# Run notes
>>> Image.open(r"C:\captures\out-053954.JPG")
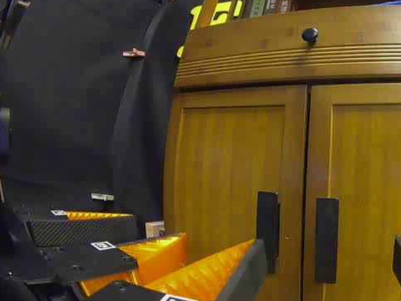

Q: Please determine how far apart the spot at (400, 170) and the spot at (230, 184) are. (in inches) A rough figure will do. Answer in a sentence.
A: The distance is about 10 inches.
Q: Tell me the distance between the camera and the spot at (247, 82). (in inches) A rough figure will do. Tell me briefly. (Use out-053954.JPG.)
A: Maybe 17 inches.
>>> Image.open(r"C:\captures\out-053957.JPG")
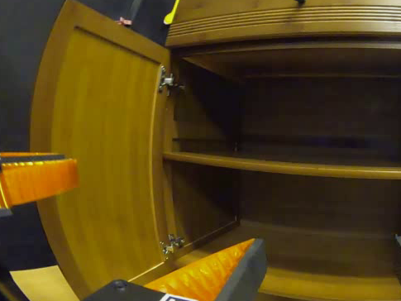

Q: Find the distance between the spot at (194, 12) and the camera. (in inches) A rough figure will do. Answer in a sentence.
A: Its depth is about 19 inches.
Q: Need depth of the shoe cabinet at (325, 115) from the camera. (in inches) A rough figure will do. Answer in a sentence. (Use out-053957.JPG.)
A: It's 27 inches away.
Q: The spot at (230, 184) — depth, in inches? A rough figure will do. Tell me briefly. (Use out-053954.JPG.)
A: Looks like 17 inches.
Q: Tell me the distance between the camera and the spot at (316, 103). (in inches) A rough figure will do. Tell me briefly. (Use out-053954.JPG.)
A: Close to 14 inches.
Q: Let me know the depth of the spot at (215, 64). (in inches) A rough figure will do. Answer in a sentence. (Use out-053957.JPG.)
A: It's roughly 23 inches from the lens.
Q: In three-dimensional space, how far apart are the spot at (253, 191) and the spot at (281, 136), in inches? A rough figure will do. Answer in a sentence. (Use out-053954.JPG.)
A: I'd say 4 inches.
